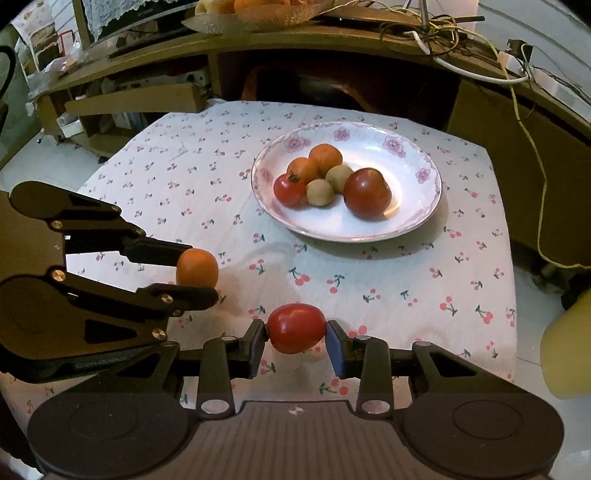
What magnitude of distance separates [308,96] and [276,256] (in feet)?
1.284

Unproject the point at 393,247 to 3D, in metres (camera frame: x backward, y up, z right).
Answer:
(-0.226, 0.011, 0.083)

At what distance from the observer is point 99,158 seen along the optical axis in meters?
0.856

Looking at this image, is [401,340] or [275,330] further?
[401,340]

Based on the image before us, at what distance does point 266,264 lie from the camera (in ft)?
0.746

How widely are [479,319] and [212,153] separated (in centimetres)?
35.0

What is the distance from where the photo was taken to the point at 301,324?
0.132 m

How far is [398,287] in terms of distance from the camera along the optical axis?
0.204 meters

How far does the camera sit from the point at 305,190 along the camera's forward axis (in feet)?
0.788

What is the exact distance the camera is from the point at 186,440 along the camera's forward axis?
4.3 cm

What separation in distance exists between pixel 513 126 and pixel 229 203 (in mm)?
400

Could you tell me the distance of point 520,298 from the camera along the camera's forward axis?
46.9 cm

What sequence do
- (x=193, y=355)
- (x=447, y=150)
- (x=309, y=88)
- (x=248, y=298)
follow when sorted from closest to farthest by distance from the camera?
1. (x=193, y=355)
2. (x=248, y=298)
3. (x=447, y=150)
4. (x=309, y=88)

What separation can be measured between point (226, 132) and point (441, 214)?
0.306m

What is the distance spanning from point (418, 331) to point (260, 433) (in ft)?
0.543

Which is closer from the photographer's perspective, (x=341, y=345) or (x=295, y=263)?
(x=341, y=345)

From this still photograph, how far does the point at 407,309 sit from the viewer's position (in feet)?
0.631

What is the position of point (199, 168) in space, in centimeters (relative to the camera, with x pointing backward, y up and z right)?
(-31.5, 11.6, -12.2)

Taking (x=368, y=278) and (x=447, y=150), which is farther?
(x=447, y=150)

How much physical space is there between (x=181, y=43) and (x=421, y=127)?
434mm

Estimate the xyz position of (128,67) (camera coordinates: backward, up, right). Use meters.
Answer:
(-0.369, 0.389, -0.338)

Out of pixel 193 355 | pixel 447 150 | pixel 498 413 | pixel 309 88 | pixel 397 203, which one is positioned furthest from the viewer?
pixel 309 88

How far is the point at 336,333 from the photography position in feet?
0.374
